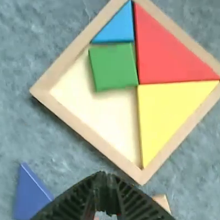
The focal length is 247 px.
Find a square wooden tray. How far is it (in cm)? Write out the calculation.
Location: (89, 113)
Opposite edges: (77, 35), (188, 133)
Span in pixels = √((188 - 77)² + (133 - 35)²) = 148 px
True span ≈ 11.8 cm
Depth = focal length · true span / span in pixels = 247 · 11.8 / 148 = 19.7 cm
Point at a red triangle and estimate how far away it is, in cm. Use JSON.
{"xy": [163, 52], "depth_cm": 20.0}
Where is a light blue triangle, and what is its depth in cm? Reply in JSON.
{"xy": [116, 30], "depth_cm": 19.7}
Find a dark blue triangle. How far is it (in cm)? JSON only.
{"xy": [28, 193], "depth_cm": 19.5}
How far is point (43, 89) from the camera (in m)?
0.195
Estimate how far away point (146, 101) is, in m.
0.200
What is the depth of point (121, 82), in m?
0.198
